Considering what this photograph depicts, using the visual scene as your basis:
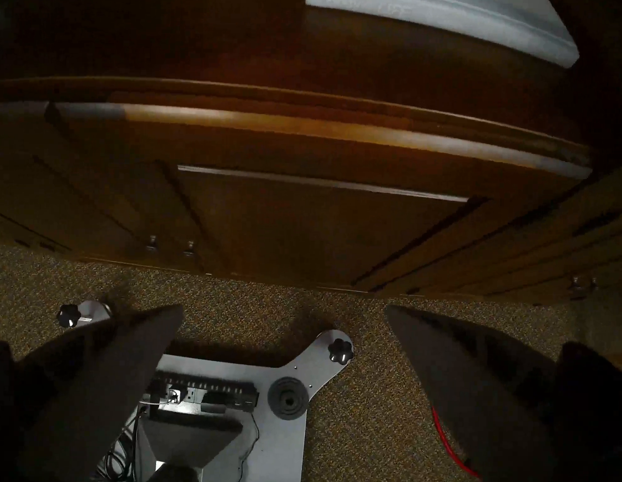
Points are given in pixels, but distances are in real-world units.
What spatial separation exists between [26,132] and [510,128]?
1.227ft

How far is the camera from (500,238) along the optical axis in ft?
1.163

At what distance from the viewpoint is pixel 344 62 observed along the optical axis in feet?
0.654

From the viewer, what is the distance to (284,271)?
0.635 m

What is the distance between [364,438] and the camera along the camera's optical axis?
32.28 inches

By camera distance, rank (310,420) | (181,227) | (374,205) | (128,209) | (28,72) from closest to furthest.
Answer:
(28,72), (374,205), (128,209), (181,227), (310,420)

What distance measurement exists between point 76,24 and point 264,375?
0.764 metres

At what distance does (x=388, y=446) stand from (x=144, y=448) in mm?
631

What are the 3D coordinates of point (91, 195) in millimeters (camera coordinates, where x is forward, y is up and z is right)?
(325, 53, -258)

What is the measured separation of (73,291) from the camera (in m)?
0.834

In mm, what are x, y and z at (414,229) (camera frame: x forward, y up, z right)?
(354, 13, 119)

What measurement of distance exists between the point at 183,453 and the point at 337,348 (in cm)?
40.9

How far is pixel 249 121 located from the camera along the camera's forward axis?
0.194m

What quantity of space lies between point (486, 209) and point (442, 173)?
0.087 meters

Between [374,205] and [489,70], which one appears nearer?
[489,70]

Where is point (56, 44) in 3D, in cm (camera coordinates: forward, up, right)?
(18.0, 15.0, -19.3)

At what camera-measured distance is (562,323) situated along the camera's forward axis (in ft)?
3.218

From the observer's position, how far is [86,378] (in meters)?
0.061

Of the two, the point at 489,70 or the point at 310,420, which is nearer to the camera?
the point at 489,70

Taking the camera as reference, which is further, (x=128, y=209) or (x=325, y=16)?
(x=128, y=209)

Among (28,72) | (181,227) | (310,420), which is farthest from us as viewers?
(310,420)

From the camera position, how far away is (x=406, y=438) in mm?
830

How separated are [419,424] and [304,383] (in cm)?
37.7
